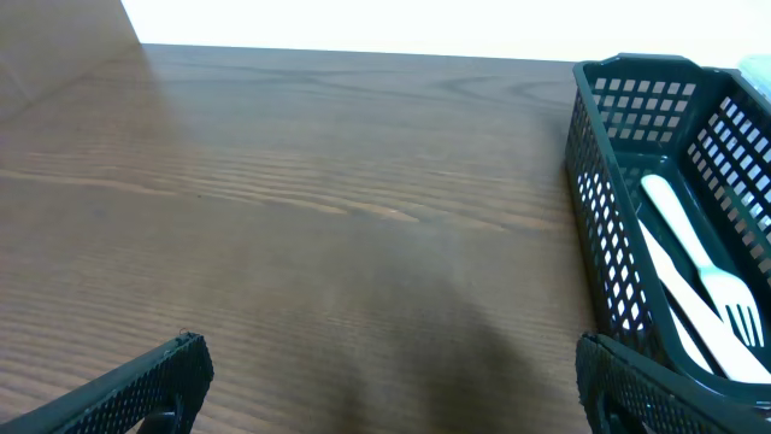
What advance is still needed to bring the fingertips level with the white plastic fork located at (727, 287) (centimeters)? 13.8
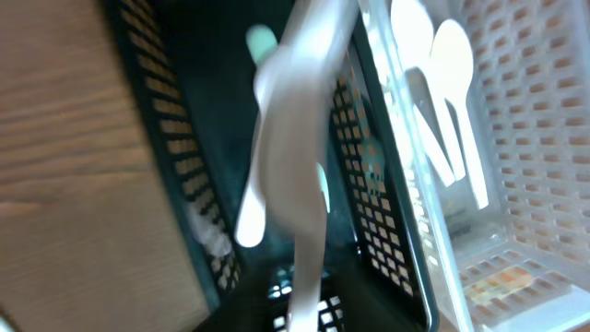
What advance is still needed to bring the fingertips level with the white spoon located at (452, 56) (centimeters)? 19.2
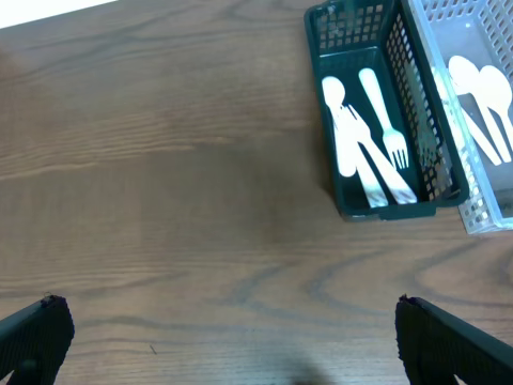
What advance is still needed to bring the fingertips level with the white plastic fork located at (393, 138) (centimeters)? 36.6
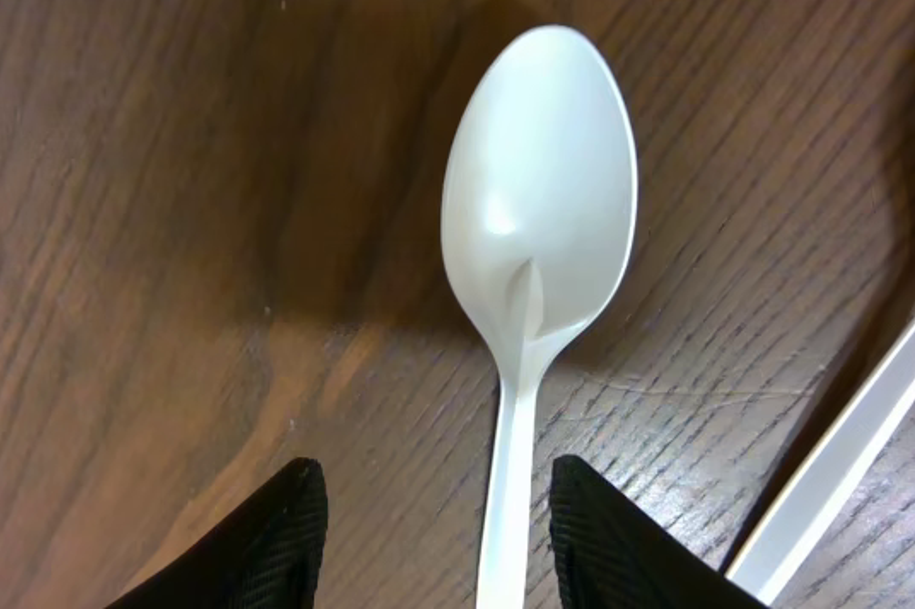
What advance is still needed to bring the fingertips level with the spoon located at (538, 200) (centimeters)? 4.3
